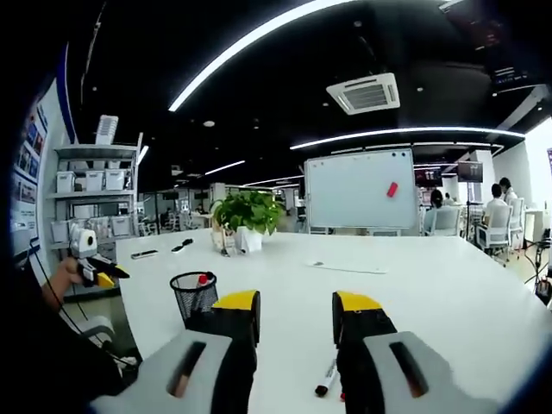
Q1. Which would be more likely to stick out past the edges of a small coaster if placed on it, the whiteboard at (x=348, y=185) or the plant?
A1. The whiteboard

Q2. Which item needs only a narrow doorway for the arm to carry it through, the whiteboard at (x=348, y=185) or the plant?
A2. The plant

